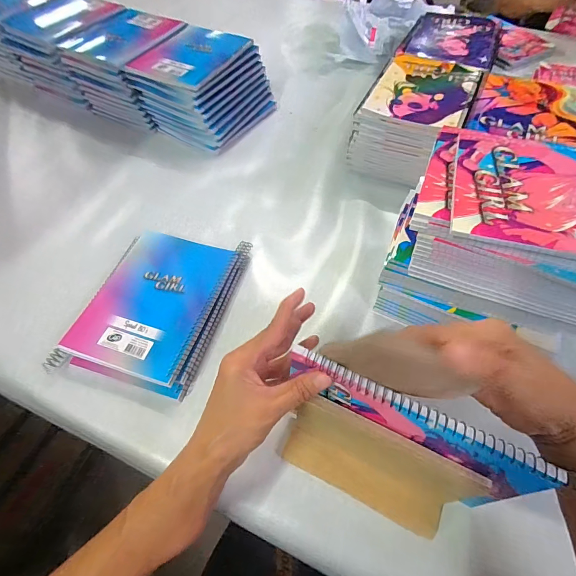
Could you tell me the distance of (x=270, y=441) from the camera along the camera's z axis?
383mm

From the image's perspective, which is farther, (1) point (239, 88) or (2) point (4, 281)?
(1) point (239, 88)

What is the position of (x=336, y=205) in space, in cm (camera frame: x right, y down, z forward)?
(8.0, -13.6, 59.4)

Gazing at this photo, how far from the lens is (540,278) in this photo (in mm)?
313

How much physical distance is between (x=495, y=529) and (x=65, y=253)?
620 millimetres

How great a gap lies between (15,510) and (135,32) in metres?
1.098

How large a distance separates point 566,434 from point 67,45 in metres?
0.969

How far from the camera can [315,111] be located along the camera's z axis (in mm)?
745

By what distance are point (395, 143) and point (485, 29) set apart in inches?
14.72

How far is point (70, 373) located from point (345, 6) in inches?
41.96

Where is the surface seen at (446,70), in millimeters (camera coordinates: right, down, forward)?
(272, -375, 619)

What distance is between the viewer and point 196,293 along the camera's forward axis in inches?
18.52

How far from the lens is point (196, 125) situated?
66.0 cm

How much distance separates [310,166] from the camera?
0.655 meters

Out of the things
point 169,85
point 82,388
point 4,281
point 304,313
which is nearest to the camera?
point 304,313

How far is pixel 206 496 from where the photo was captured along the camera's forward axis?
26.8 centimetres

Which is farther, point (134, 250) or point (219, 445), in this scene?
point (134, 250)

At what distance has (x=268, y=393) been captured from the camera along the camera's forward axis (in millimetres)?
274

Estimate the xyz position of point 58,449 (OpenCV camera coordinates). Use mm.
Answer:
(-580, 409, 911)

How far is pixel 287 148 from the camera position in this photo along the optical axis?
68.4cm

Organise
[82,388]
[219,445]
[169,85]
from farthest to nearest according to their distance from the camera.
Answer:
[169,85] > [82,388] > [219,445]

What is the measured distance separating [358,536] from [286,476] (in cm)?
8.6
